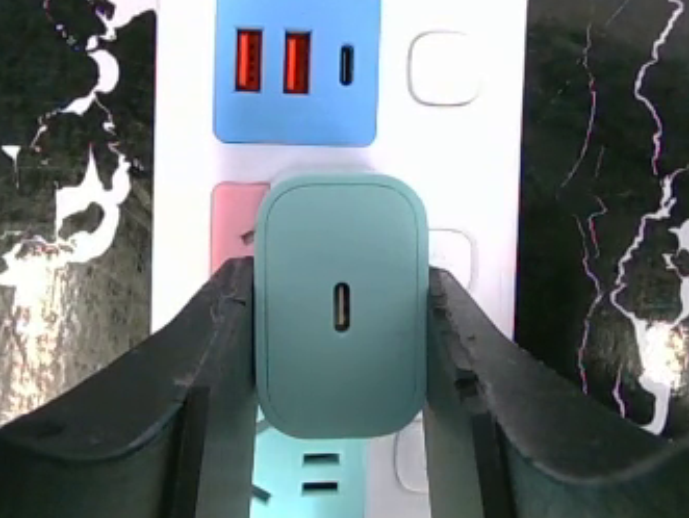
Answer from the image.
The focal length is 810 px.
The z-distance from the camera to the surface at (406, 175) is 170mm.
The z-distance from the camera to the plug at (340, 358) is 139mm.
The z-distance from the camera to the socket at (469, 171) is 172mm.
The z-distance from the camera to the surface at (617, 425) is 82mm.
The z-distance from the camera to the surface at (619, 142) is 209mm.
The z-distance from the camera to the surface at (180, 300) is 169mm.
